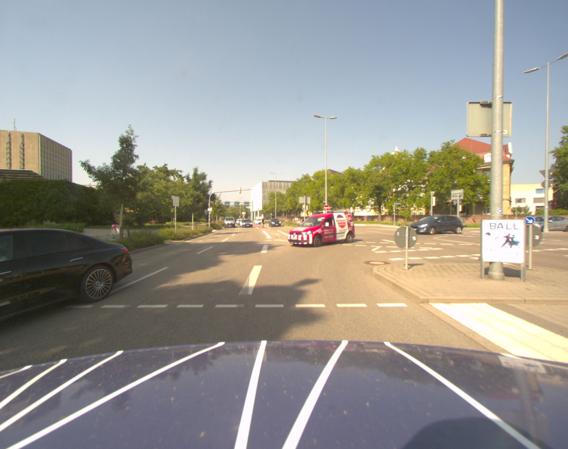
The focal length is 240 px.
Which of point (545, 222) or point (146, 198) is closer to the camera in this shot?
point (545, 222)

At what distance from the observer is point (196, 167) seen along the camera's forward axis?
2315cm

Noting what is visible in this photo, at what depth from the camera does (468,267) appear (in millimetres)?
7932

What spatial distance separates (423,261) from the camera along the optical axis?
30.1 feet

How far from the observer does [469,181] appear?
5281 cm

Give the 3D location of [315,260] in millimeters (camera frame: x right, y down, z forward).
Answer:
(1156, 1376, 9267)

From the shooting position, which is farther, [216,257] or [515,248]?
[216,257]

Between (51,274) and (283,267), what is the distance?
5.93m

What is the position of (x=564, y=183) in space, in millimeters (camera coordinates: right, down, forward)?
(60635, -8947, 57385)

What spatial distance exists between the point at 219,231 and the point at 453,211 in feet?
209

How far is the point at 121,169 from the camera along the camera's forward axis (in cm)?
1061

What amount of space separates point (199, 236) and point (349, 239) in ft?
46.1

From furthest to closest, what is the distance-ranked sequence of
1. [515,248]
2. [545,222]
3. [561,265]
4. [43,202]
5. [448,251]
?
[43,202], [545,222], [448,251], [561,265], [515,248]

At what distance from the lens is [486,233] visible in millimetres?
5386

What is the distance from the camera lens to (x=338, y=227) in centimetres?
1357

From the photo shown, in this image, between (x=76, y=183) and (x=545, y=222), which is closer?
(x=545, y=222)

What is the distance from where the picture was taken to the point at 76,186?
29.3 m

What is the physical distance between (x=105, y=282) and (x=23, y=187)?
3431 centimetres

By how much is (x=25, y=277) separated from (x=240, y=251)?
890 cm

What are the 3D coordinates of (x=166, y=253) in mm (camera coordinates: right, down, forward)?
(-5893, 1458, 11524)

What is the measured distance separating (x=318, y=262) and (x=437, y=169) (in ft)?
201

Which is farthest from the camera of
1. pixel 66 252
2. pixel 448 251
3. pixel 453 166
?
pixel 453 166

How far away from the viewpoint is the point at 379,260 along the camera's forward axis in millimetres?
9226
